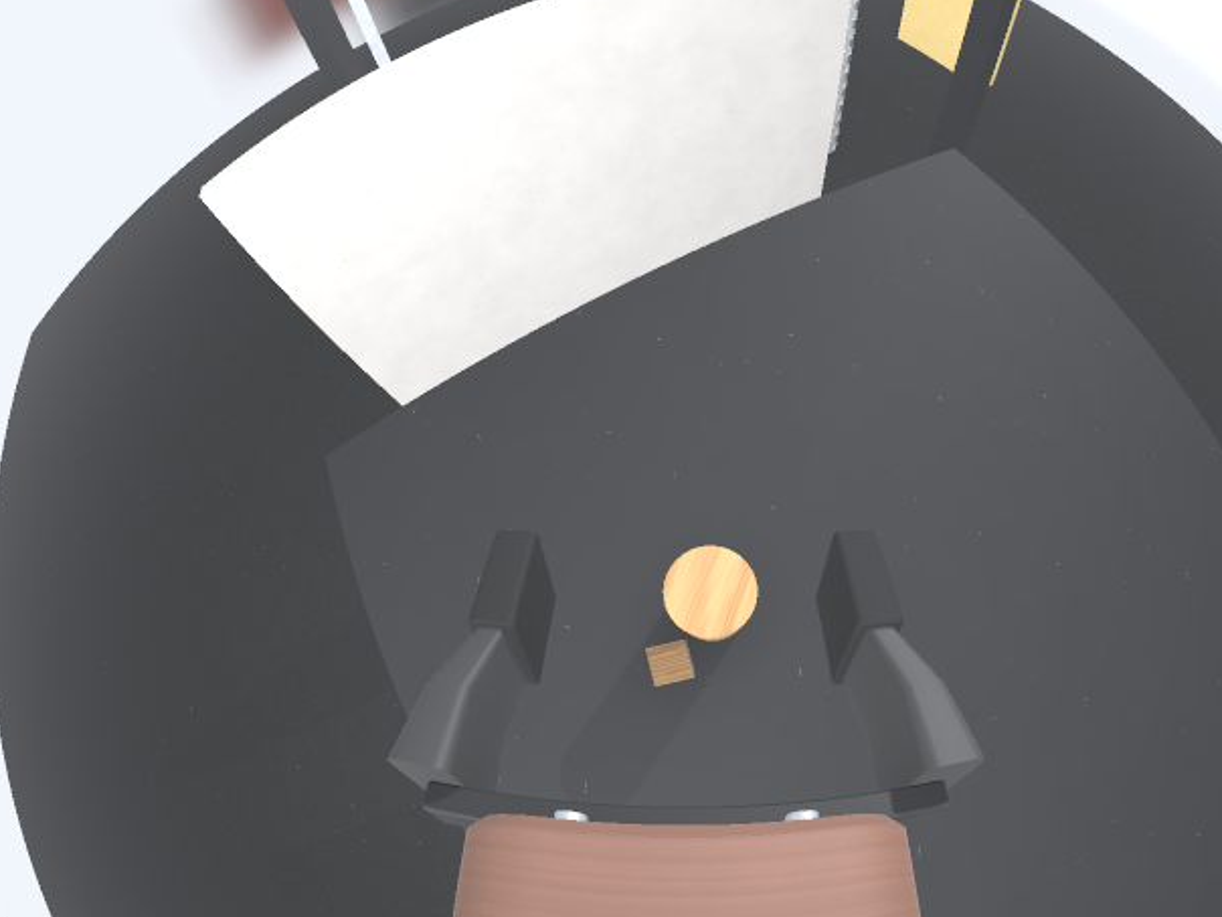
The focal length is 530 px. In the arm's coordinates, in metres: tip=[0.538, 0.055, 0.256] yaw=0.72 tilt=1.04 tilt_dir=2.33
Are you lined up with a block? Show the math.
Block: pixel (670, 662)
Where the gripper would land, going straight down: (704, 614)
Offset right in the picture: about -0.023 m
Offset up in the picture: about -0.028 m
Picture right, in the arm's axes = (cos(yaw), sin(yaw)) = (cos(0.72), sin(0.72)) = (0.752, 0.659)
Picture up, in the arm's axes = (-sin(yaw), cos(yaw)) = (-0.659, 0.752)
Move = offset right * picture right + offset up * picture up = -0.023 * (0.752, 0.659) + (-0.028) * (-0.659, 0.752) = (0.001, -0.036) m
Goal = tip + move = (0.538, 0.055) + (0.001, -0.036) = (0.539, 0.019) m
Distance to move = sqrt(0.001^2 + (-0.036)^2) = 0.036 m
Lined up (within 0.02 m)? 0.036 >= 0.02, so no
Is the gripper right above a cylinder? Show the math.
Cylinder: pixel (711, 592)
Where the gripper would land, going straight down: (704, 614)
Offset right in the picture: about 0.004 m
Offset up in the picture: about 0.012 m
Picture right, in the arm's axes = (cos(yaw), sin(yaw)) = (cos(0.72), sin(0.72)) = (0.752, 0.659)
Picture up, in the arm's axes = (-sin(yaw), cos(yaw)) = (-0.659, 0.752)
Move = offset right * picture right + offset up * picture up = 0.004 * (0.752, 0.659) + 0.012 * (-0.659, 0.752) = (-0.005, 0.012) m
Goal = tip + move = (0.538, 0.055) + (-0.005, 0.012) = (0.533, 0.067) m
Distance to move = sqrt((-0.005)^2 + 0.012^2) = 0.013 m
Lined up (within 0.02 m)? 0.013 < 0.02, so yes
